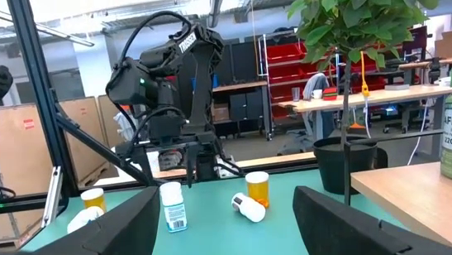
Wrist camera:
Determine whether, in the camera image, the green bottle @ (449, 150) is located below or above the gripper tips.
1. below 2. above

2.

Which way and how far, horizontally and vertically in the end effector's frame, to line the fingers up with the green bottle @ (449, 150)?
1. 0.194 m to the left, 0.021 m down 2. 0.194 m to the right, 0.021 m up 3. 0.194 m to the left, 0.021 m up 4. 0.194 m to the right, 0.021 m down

4.

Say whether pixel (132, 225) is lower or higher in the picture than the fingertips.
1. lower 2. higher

1.

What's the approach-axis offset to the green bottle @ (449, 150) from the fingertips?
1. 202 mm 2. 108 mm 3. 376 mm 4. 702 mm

2.

